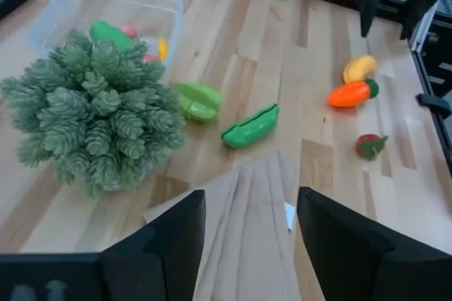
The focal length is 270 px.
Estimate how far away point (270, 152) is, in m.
0.366
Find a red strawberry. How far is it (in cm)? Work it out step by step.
Location: (370, 142)
Edge pixels: (357, 141), (382, 149)
Apparent span = √((382 − 357)² + (149 − 141)²) = 26 px
Real span ≈ 3.4 cm
Distance = focal length × real span / apparent span = 270 × 3.4 / 26 = 35.3 cm
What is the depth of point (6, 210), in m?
0.269
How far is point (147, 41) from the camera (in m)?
0.449
